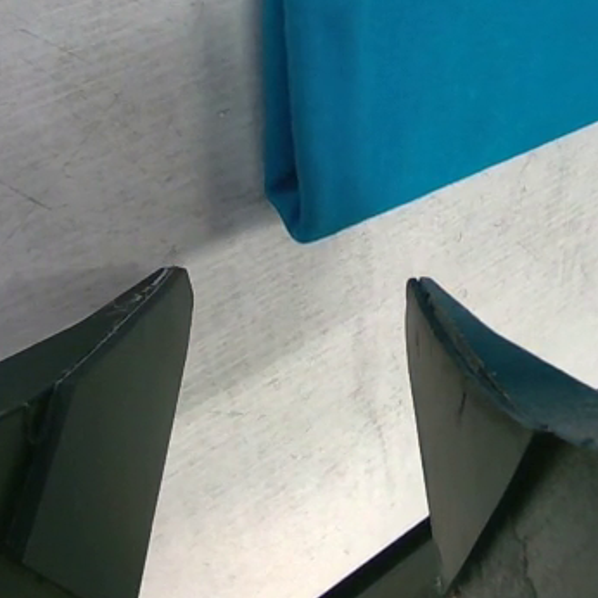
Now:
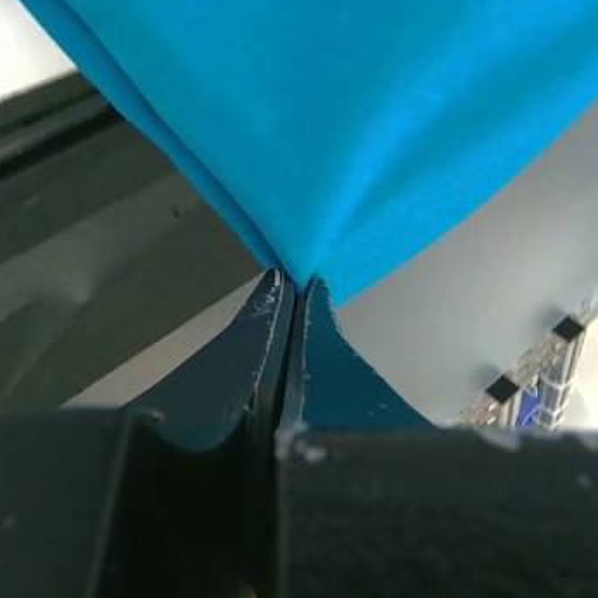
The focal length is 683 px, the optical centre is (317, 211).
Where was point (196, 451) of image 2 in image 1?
on the gripper
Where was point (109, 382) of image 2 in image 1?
out of view
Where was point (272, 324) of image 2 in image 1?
on the gripper
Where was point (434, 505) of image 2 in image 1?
on the gripper
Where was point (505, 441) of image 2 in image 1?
on the gripper
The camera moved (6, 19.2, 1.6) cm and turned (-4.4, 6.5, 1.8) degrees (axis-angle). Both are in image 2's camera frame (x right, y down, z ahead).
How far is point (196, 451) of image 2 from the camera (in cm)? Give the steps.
Match in image 1: it moves with the camera, so can't triangulate
Estimated depth ~ 4.0 cm
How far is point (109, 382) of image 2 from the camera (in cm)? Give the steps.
Match in image 1: out of view, so can't triangulate
Estimated depth ~ 35.5 cm
